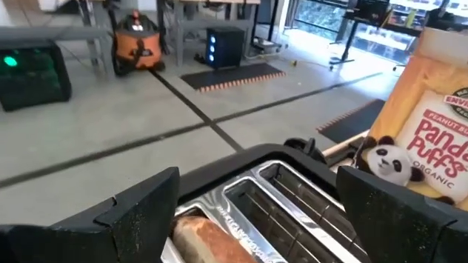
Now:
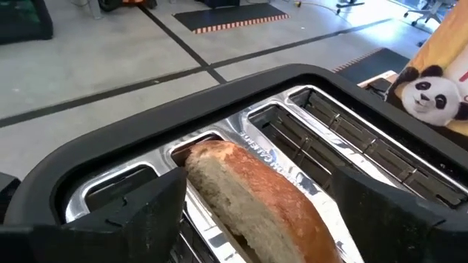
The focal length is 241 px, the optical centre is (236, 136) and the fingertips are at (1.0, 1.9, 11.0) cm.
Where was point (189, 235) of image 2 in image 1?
out of view
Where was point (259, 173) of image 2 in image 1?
[219, 242]
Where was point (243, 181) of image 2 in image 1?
[208, 247]
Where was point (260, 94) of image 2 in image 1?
[235, 171]
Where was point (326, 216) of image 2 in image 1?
out of view
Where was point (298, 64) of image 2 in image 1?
[267, 144]
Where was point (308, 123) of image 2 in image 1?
[273, 195]
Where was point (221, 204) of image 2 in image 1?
out of view
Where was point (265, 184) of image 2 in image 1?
[223, 250]
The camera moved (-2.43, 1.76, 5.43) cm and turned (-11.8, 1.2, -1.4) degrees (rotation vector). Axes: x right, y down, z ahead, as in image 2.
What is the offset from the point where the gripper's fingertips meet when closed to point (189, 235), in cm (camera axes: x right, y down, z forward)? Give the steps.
In image 1: out of view, so can't triangulate
Estimated depth: about 11.2 cm
Right of the camera = (x - centre x) * depth / focal length = (189 - 236) * 11.2 / 241 = -2.2 cm
Down from the camera = (y - centre y) * depth / focal length = (235 - 136) * 11.2 / 241 = 4.6 cm
Offset = (right, down, depth) - fingertips = (-2.2, 4.6, 11.2) - (1.0, 1.9, 11.0) = (-3.2, 2.7, 0.2) cm
Would closing now pinch that exact spot? no
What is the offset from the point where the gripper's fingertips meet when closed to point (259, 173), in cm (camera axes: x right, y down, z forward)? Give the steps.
In image 1: (219, 242)
Lens distortion: small
Without the rotation = (219, 242) rotated by (11.8, -1.2, 1.4) degrees = (213, 187)
Shift in x = 213 - 259 = -46 px
Pixels from centre = 213 - 236 = -23 px
Depth = (focal length * move right - pixels from centre * move ahead) / shift = (241 * (-2.43) - (-23) * 5.43) / (-46) = (-585.63 - (-124.89)) / (-46) = -460.74 / (-46) = 10.0 cm
Right of the camera = (x - centre x) * depth / focal length = (259 - 236) * 10.0 / 241 = 1.0 cm
Down from the camera = (y - centre y) * depth / focal length = (173 - 136) * 10.0 / 241 = 1.5 cm
Offset = (right, down, depth) - fingertips = (1.0, 1.5, 10.0) - (1.0, 1.9, 11.0) = (0.0, -0.4, -1.0) cm
Would closing now pinch that exact spot? yes
